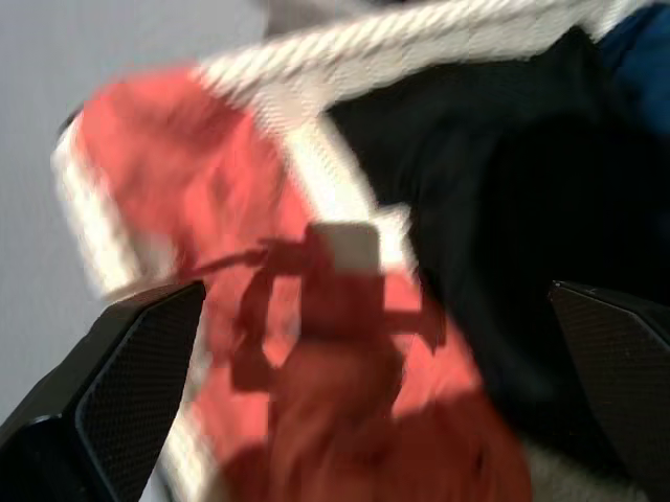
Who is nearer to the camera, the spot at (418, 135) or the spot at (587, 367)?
spot at (587, 367)

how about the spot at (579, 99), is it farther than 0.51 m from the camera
no

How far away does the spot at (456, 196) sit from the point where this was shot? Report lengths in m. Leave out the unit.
0.239

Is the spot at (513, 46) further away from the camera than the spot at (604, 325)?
yes

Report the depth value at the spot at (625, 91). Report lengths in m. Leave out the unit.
0.264

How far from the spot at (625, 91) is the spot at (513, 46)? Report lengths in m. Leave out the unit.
0.080

